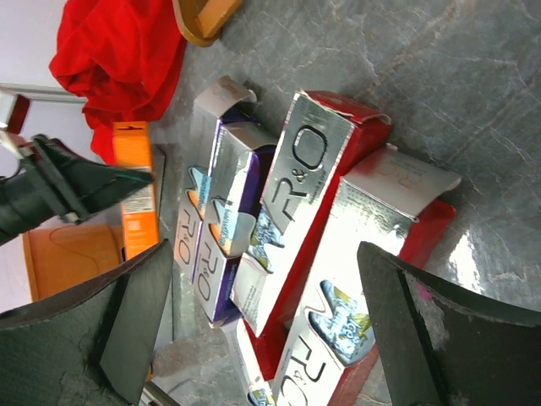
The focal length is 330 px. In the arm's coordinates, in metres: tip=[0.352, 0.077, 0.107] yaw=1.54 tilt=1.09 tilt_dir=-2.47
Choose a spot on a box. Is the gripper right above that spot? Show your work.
Box: pixel (245, 152)
Spot straight below the gripper: (344, 232)
Gap right in the image: about -0.088 m
Gap up in the image: about 0.045 m
Image right, in the arm's axes = (cos(yaw), sin(yaw)) = (cos(1.54), sin(1.54)) = (0.031, 1.000)
Image up, in the arm's axes = (-sin(yaw), cos(yaw)) = (-1.000, 0.031)
Move = gap right * image right + gap up * image up = -0.088 * (0.031, 1.000) + 0.045 * (-1.000, 0.031) = (-0.048, -0.087) m
Target = tip + move = (0.352, 0.077) + (-0.048, -0.087) = (0.304, -0.010) m
Length of the move = sqrt((-0.048)^2 + (-0.087)^2) = 0.099 m
Lined up (within 0.02 m)? 0.099 >= 0.02, so no
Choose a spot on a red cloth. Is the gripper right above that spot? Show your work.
Red cloth: pixel (119, 57)
Spot straight below the gripper: (344, 232)
Gap right in the image: about -0.358 m
Gap up in the image: about 0.177 m
Image right, in the arm's axes = (cos(yaw), sin(yaw)) = (cos(1.54), sin(1.54)) = (0.031, 1.000)
Image up, in the arm's axes = (-sin(yaw), cos(yaw)) = (-1.000, 0.031)
Move = gap right * image right + gap up * image up = -0.358 * (0.031, 1.000) + 0.177 * (-1.000, 0.031) = (-0.188, -0.353) m
Target = tip + move = (0.352, 0.077) + (-0.188, -0.353) = (0.164, -0.276) m
Length of the move = sqrt((-0.188)^2 + (-0.353)^2) = 0.400 m
Lined up (within 0.02 m)? 0.400 >= 0.02, so no
